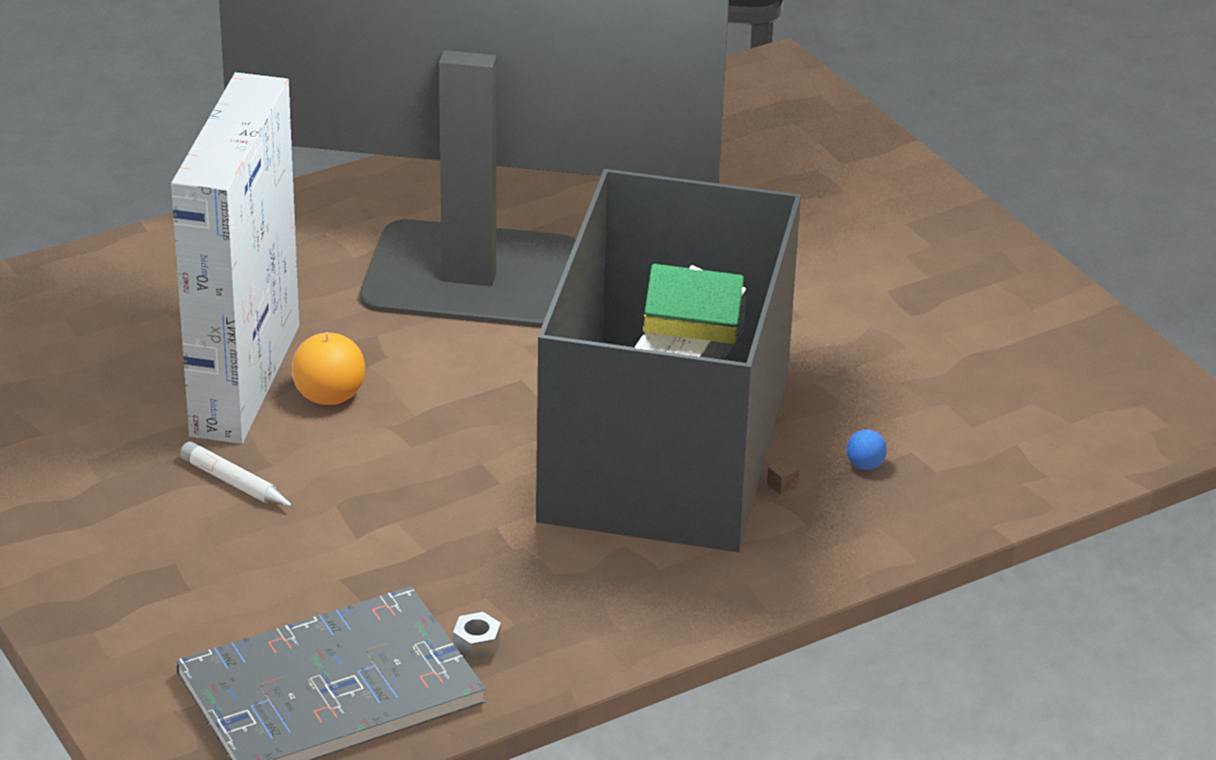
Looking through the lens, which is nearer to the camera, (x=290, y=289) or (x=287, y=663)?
(x=287, y=663)

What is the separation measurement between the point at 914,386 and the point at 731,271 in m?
0.230

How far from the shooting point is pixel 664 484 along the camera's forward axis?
2911 millimetres

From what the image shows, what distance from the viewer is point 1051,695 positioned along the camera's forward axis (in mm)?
3975

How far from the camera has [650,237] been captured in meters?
3.110

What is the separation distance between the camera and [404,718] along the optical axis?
2.724 meters

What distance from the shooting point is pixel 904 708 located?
3950 millimetres

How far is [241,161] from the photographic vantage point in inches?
115.12

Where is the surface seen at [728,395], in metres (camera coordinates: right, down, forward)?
(0.111, 0.014, 2.835)

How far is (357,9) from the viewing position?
10.274ft

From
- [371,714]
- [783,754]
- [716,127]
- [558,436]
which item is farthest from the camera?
[783,754]

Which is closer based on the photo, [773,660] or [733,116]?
[733,116]

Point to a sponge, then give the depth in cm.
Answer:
(693,303), 294.9 cm

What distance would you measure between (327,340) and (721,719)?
3.456ft

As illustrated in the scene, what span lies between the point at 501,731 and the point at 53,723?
40.2cm

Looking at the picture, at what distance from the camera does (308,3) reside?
3.135m

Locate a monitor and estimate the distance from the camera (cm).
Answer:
(488, 116), 315.3 cm

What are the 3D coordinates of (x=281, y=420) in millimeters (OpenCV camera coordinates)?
(-329, 41, 3094)

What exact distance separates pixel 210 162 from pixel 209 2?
8.323ft
